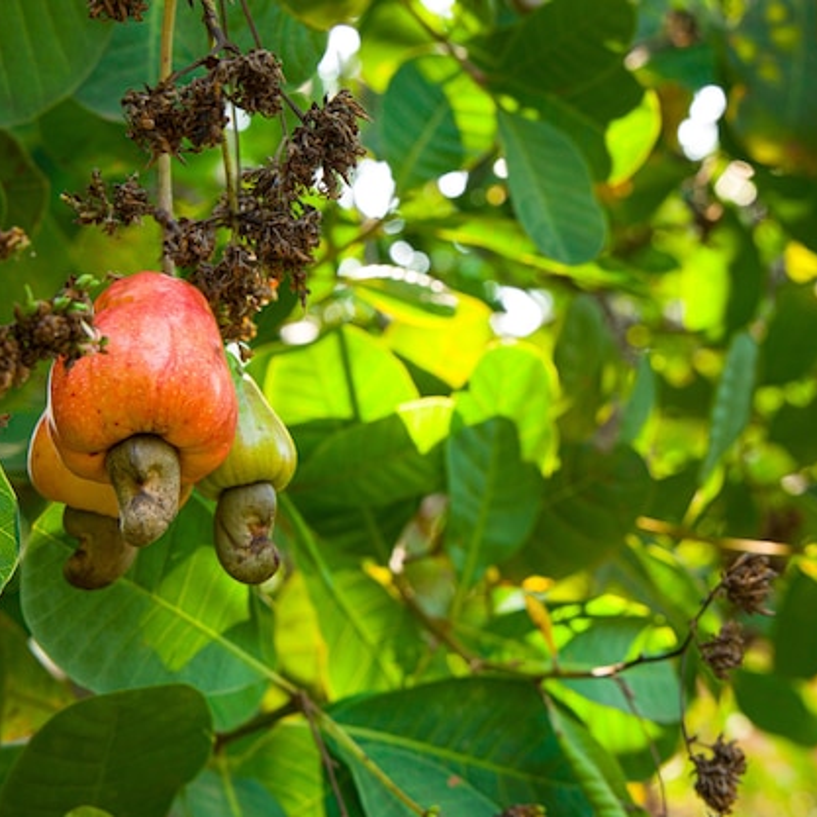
Comparing the dried flower cluster seen at (257, 191) and the green leaf seen at (134, 606), the smaller distance from the camera belongs to the dried flower cluster.
Seen from the camera, the red cashew apple seen at (140, 408) lies at a depth of 62 cm.
Between the green leaf seen at (134, 606) and the red cashew apple seen at (140, 408), the distance is 17 cm.
Looking through the camera, the cashew apple seen at (251, 486) is about 67 cm away.
The estimated depth of the point at (447, 631) from the camera is 91 cm.
The point at (120, 420) and the point at (396, 484) differ in depth, and the closer of them is the point at (120, 420).
